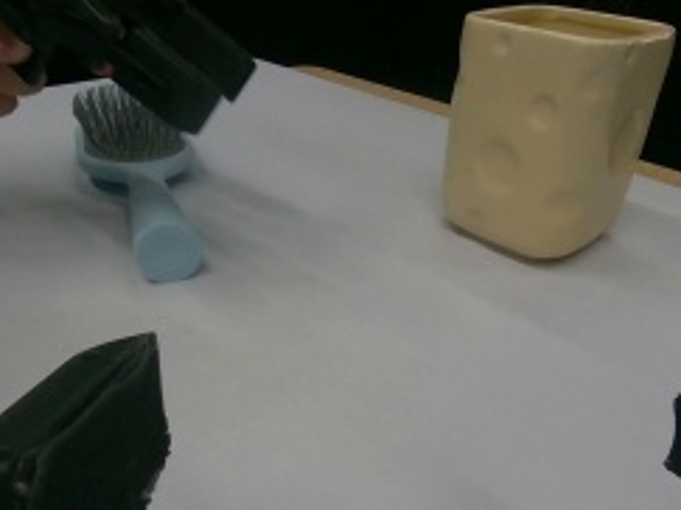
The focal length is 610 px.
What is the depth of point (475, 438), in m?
0.217
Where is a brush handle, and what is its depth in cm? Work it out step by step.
Position in the image: (166, 242)
Edge pixels: (134, 231), (190, 225)
Apparent size = √((190 − 134)² + (231 − 225)²) = 56 px
Real size ≈ 2.6 cm
Depth = focal length × real size ÷ apparent size = 610 × 2.6 ÷ 56 = 28.3 cm
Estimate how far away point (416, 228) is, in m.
0.351
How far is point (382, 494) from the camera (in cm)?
19.5
